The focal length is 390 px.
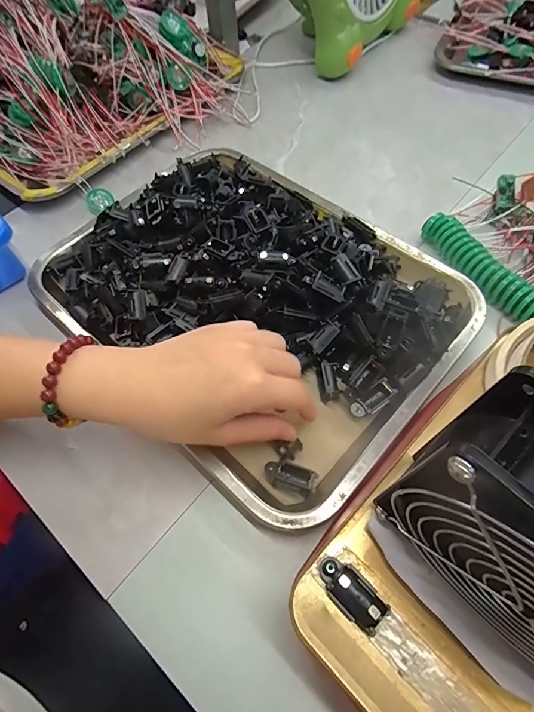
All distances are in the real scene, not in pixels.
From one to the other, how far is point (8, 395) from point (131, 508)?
0.115 metres

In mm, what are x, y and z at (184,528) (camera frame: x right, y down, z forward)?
(-57, 121, 275)

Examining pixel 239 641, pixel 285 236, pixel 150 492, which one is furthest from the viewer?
pixel 285 236

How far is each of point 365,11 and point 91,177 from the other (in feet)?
1.336

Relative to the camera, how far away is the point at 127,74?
45.9cm

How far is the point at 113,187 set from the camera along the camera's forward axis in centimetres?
45.5

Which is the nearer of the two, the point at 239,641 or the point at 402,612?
the point at 402,612

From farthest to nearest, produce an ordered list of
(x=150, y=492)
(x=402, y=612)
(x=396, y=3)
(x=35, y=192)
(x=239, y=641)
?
(x=396, y=3), (x=35, y=192), (x=150, y=492), (x=239, y=641), (x=402, y=612)

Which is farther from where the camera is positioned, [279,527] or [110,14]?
[110,14]

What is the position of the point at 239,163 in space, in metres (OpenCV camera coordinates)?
(-0.029, -0.204, 0.417)

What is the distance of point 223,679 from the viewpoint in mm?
243

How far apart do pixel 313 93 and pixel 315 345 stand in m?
0.414

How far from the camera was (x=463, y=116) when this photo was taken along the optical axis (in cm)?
48.6

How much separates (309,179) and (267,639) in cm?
43.0

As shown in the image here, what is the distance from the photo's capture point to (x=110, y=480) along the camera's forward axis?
296 millimetres

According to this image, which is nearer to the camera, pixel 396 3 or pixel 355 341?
pixel 355 341

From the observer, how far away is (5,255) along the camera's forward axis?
1.150 ft

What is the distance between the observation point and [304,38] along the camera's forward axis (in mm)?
608

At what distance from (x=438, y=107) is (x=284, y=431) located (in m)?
0.477

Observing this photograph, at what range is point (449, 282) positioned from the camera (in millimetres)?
339

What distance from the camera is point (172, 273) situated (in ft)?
1.081

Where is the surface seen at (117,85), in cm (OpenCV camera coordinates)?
(-17.5, -31.7, 46.1)

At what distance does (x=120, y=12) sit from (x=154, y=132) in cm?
11.7
